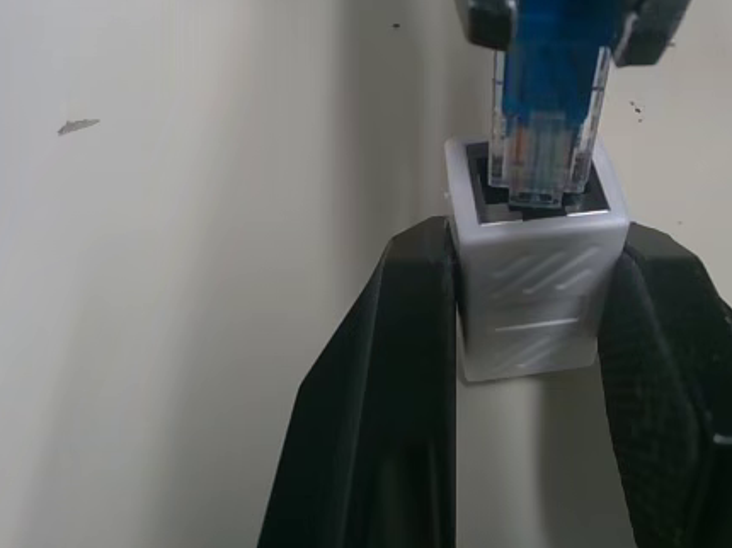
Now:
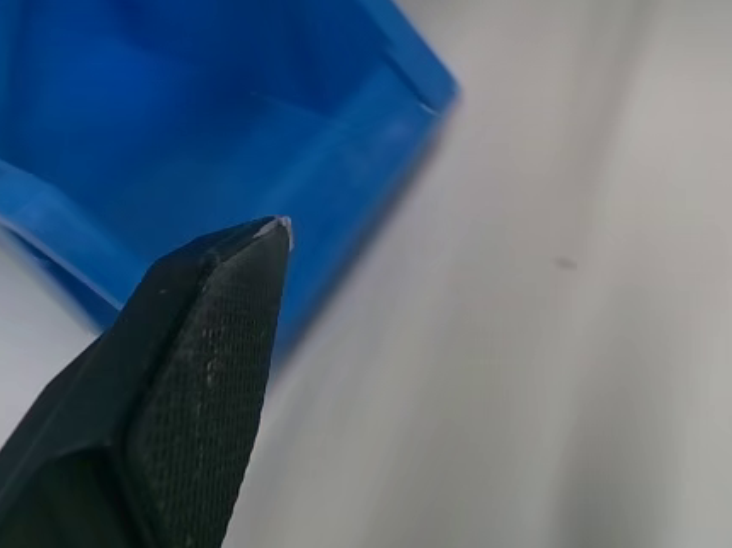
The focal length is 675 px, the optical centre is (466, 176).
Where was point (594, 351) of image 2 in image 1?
[174, 249]
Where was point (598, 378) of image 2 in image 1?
[183, 291]
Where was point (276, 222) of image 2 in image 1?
on the gripper
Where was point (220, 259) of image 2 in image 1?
on the gripper
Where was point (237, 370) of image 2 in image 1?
on the gripper
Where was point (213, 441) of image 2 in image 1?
on the gripper
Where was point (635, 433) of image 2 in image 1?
[250, 359]
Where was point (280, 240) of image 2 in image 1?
on the gripper
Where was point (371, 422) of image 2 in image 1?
out of view
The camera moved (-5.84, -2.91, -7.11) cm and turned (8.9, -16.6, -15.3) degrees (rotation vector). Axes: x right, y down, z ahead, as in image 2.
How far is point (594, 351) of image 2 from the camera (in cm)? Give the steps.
Same point in image 1: (174, 249)
Lens distortion: small
Corrected for the turn = (174, 249) rotated by (-8.9, 16.6, 15.3) degrees = (359, 296)
Shift in x = 359 - 594 = -235 px
Pixels from centre = 359 - 466 = -107 px
Depth = (focal length × move right - pixels from centre × move ahead) / shift = (675 × (-5.84) - (-107) × (-7.11)) / (-235) = (-3942 - 760.77) / (-235) = -4702.77 / (-235) = 20.0 cm
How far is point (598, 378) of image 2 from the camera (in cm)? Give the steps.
Same point in image 1: (183, 291)
Lens distortion: small
Corrected for the turn = (183, 291) rotated by (-8.9, 16.6, 15.3) degrees = (354, 337)
Shift in x = 354 - 598 = -244 px
Pixels from centre = 354 - 466 = -112 px
Depth = (focal length × move right - pixels from centre × move ahead) / shift = (675 × (-5.84) - (-112) × (-7.11)) / (-244) = (-3942 - 796.32) / (-244) = -4738.32 / (-244) = 19.4 cm
